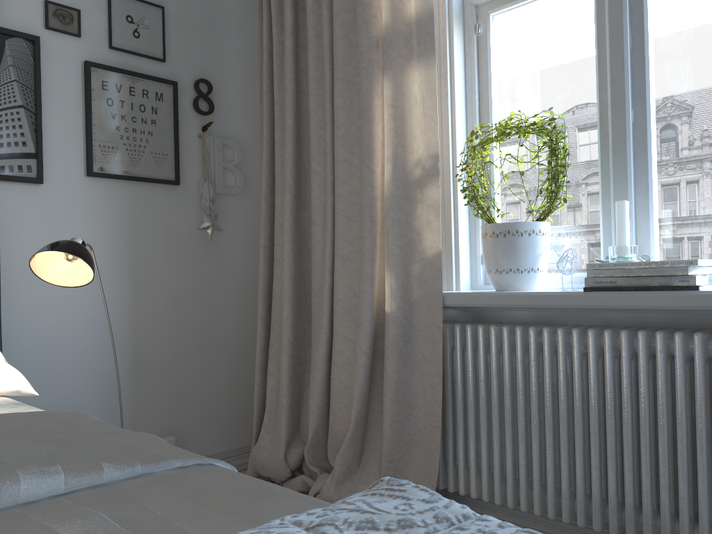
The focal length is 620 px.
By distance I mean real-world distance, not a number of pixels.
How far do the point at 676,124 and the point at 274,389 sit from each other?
159 cm

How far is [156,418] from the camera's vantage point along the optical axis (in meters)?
2.40

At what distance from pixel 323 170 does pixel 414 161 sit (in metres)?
0.40

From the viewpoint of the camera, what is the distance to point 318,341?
2.18 metres

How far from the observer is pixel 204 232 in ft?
8.43

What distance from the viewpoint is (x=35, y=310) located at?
209 cm

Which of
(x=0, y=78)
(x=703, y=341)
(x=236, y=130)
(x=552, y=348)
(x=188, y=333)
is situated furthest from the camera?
(x=236, y=130)

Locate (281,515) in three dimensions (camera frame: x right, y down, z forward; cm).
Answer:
(-8, 26, 69)

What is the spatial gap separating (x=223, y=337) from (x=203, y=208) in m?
0.55

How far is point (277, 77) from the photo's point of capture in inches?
94.5

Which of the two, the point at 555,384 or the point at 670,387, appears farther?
the point at 555,384

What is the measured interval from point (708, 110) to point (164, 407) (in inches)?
82.8

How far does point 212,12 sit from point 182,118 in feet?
1.65

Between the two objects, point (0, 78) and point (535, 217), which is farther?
point (0, 78)

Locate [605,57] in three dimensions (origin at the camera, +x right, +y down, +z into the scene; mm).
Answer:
(752, -665, 1855)

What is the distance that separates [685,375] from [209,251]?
5.97ft

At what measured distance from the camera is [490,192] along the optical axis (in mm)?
2140

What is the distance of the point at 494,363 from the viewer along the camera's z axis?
186 centimetres

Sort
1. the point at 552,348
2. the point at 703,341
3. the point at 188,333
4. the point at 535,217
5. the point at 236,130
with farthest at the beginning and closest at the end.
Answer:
the point at 236,130, the point at 188,333, the point at 535,217, the point at 552,348, the point at 703,341

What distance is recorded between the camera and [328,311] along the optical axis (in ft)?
7.08

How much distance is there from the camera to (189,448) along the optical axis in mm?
2499

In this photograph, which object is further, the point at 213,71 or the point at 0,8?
the point at 213,71

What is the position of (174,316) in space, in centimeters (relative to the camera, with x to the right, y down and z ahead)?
(-72, 15, 246)
